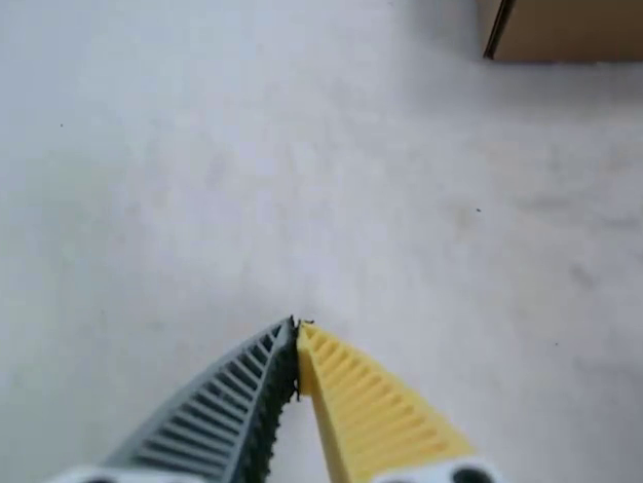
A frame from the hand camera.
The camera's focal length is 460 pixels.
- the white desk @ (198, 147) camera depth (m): 0.197
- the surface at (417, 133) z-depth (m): 0.192
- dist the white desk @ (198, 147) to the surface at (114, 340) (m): 0.084
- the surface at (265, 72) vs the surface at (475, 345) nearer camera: surface at (475, 345)
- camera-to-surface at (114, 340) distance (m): 0.171
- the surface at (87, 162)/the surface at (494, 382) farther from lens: surface at (87, 162)
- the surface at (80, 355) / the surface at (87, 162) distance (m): 0.080
